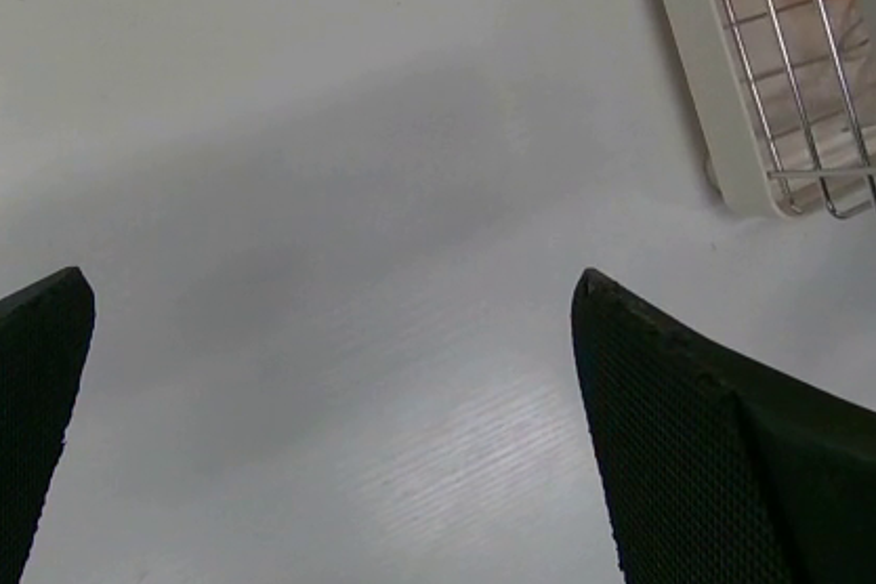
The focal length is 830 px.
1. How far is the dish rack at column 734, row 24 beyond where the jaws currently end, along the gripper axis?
The dish rack is 24.8 centimetres ahead.
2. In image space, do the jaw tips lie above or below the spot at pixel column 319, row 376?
The jaw tips appear above the spot at pixel column 319, row 376 in the image.
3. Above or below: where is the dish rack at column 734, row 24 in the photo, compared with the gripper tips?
In the photo, the dish rack at column 734, row 24 is above the gripper tips.
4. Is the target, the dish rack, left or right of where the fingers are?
The answer is right.
